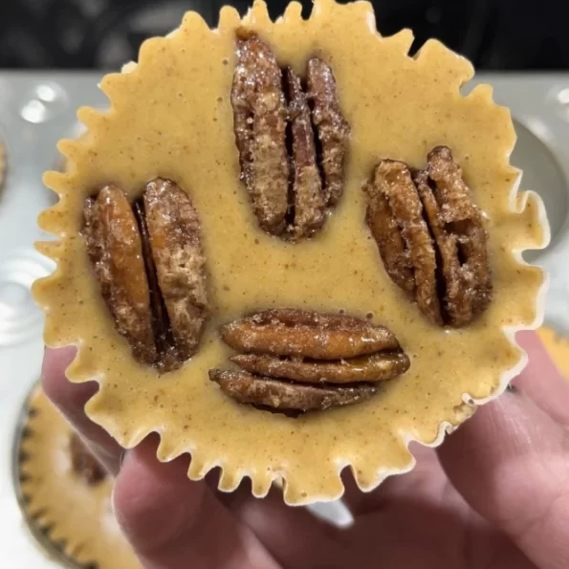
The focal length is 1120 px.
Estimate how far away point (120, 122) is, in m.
0.15
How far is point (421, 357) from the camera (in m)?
0.15
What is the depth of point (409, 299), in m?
0.15
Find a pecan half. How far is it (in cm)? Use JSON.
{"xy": [287, 141], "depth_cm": 15.6}
